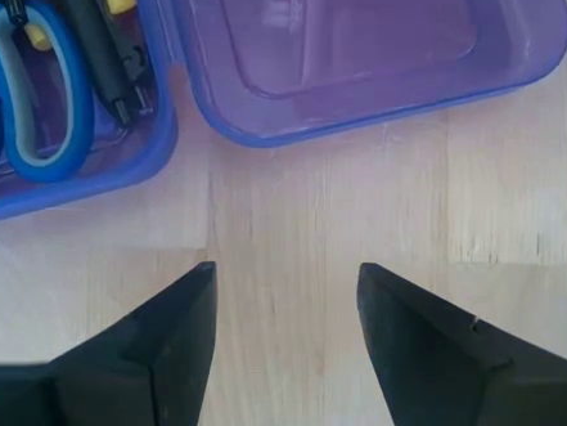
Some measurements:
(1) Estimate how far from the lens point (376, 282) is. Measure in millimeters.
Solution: 93 mm
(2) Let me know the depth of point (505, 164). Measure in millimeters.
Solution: 169 mm
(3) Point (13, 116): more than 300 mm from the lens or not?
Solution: nope
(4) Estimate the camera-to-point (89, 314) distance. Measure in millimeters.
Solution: 154 mm
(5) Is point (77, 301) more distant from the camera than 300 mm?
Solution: nope
